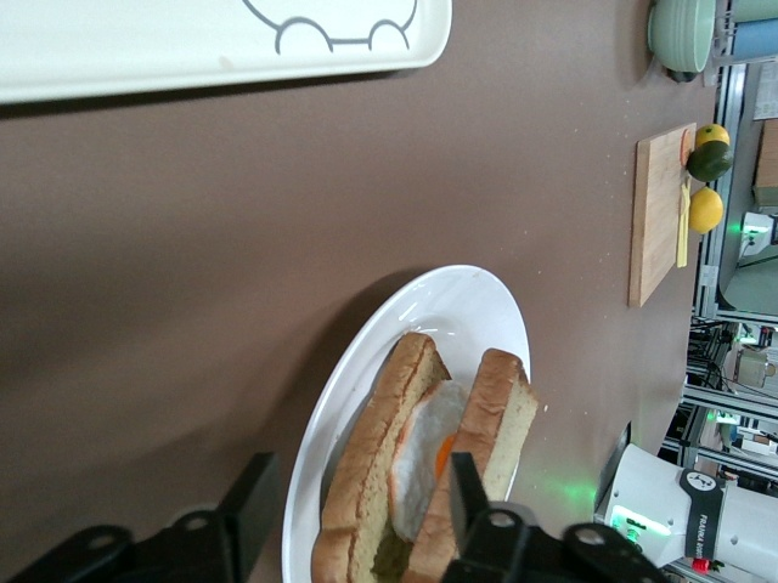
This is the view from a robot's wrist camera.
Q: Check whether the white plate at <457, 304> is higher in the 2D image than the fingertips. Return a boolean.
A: True
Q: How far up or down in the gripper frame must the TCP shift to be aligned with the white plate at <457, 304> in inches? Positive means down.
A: -1.9
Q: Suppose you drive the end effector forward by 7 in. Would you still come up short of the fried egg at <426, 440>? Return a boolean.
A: False
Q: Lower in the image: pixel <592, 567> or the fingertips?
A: Pixel <592, 567>
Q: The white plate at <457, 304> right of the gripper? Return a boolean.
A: True
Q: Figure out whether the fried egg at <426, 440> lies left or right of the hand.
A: right
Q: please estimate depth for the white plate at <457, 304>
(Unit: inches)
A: 11.1
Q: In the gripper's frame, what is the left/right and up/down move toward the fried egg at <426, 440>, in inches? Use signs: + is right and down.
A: (1.1, 0.8)
